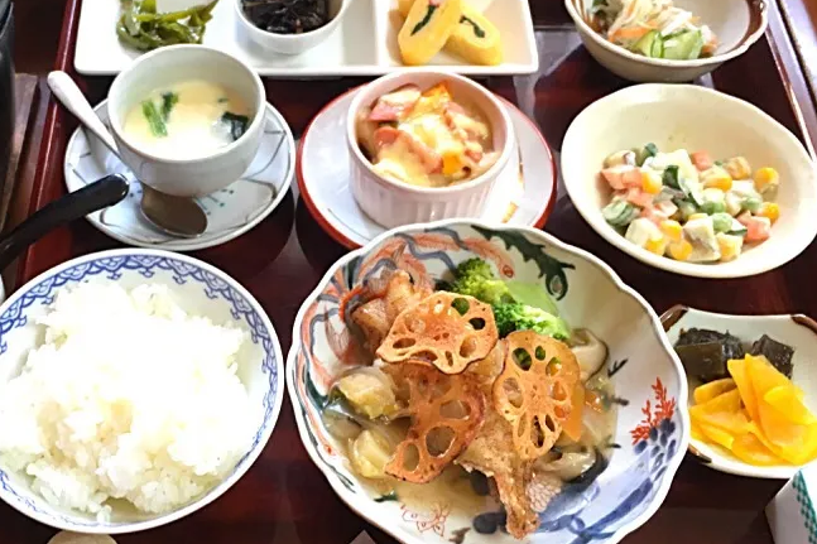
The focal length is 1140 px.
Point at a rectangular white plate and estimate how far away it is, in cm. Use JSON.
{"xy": [335, 53], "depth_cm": 60.9}
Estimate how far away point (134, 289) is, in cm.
48.6
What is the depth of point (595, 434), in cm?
45.2
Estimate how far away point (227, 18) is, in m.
0.623
